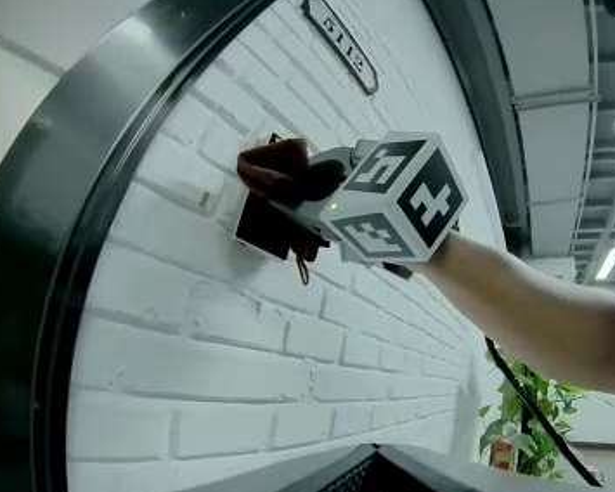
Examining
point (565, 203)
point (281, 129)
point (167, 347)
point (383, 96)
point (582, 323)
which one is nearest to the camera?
point (582, 323)

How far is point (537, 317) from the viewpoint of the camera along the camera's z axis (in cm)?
16.1

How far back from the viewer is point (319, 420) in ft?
1.133

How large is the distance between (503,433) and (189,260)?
1164 mm

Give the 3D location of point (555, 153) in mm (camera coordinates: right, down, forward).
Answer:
(1957, -942, 1621)

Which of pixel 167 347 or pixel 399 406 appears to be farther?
pixel 399 406

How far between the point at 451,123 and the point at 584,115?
1197mm

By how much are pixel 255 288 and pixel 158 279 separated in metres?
0.112

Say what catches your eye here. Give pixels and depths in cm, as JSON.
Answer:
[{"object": "cloth", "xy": [278, 167], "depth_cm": 27.4}]

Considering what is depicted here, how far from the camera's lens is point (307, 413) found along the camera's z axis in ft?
1.098

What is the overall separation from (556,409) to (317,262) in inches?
53.39

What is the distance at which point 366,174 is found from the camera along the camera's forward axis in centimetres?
18.8

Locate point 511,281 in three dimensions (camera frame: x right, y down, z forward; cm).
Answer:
(17.0, 2.1, 17.7)

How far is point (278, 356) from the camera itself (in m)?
0.326

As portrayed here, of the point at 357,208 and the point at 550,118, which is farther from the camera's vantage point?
the point at 550,118

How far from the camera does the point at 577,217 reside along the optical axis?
6.633 feet

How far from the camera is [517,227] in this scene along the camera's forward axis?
3.093 m

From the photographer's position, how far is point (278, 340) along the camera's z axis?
33.1 centimetres
